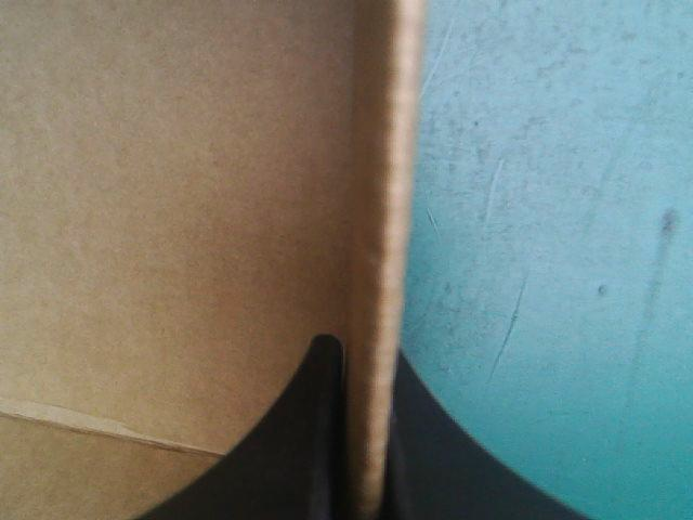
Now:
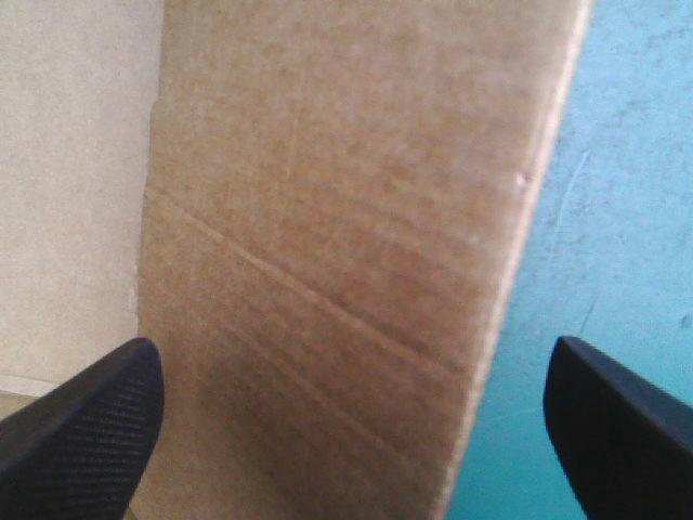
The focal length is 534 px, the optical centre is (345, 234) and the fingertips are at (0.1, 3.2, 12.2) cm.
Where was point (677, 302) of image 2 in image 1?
[593, 274]
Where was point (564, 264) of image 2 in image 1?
[497, 250]
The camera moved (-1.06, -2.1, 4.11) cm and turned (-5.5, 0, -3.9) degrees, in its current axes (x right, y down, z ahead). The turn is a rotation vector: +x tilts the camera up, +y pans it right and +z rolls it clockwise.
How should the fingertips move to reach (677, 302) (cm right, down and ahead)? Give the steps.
Same point in image 1: (593, 274)
Lens distortion: small
Corrected for the turn = (593, 274) rotated by (5.5, 0, 3.9) degrees = (590, 239)
Shift in x = 590 - 677 = -87 px
Pixels from centre = 590 - 345 = 245 px
Depth = (focal length · move right - pixels from centre · move ahead) / shift = (534 · (-1.06) - 245 · 4.11) / (-87) = (-566.04 - 1006.95) / (-87) = -1572.99 / (-87) = 18.1 cm
Right of the camera = (x - centre x) · depth / focal length = (677 - 345) · 18.1 / 534 = 11.3 cm
Down from the camera = (y - centre y) · depth / focal length = (302 - 234) · 18.1 / 534 = 2.3 cm
From the fingertips = (right, down, depth) - fingertips = (11.3, 2.3, 18.1) - (0.1, 3.2, 12.2) = (11.2, -0.9, 5.9) cm
Between the fingers? no
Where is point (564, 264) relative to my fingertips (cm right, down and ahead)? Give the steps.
Same point in image 1: (497, 250)
Lens distortion: small
Corrected for the turn = (497, 250) rotated by (5.5, 0, 3.9) degrees = (497, 209)
Shift in x = 497 - 564 = -67 px
Pixels from centre = 497 - 345 = 152 px
Depth = (focal length · move right - pixels from centre · move ahead) / shift = (534 · (-1.06) - 152 · 4.11) / (-67) = (-566.04 - 624.72) / (-67) = -1190.76 / (-67) = 17.8 cm
Right of the camera = (x - centre x) · depth / focal length = (564 - 345) · 17.8 / 534 = 7.3 cm
Down from the camera = (y - centre y) · depth / focal length = (264 - 234) · 17.8 / 534 = 1.0 cm
From the fingertips = (right, down, depth) - fingertips = (7.3, 1.0, 17.8) - (0.1, 3.2, 12.2) = (7.2, -2.2, 5.6) cm
Between the fingers? no
